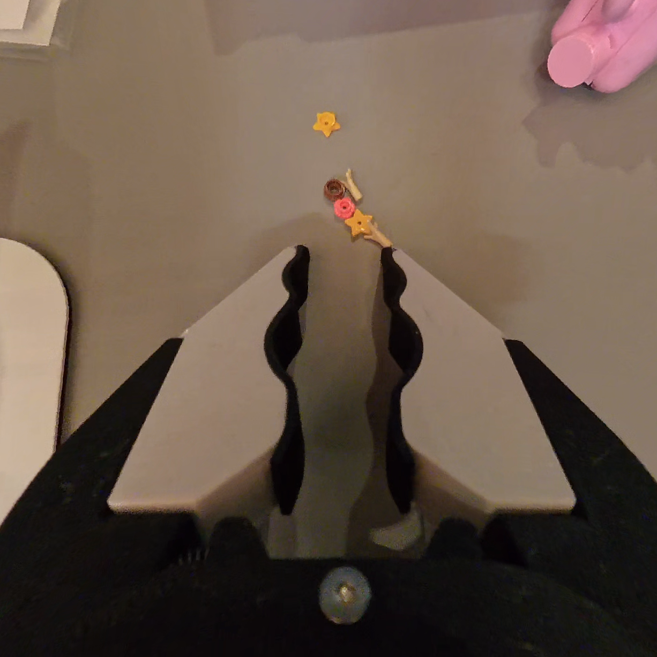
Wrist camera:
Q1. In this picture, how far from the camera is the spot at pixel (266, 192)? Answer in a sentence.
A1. The distance between the lens and the spot at pixel (266, 192) is 6.1in.

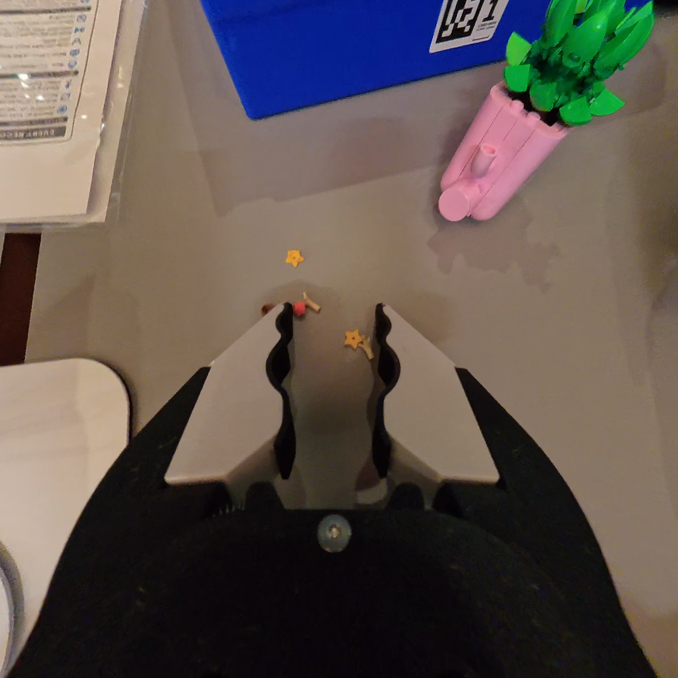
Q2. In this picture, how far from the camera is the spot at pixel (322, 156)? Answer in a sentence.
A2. The distance between the lens and the spot at pixel (322, 156) is 6.9in.

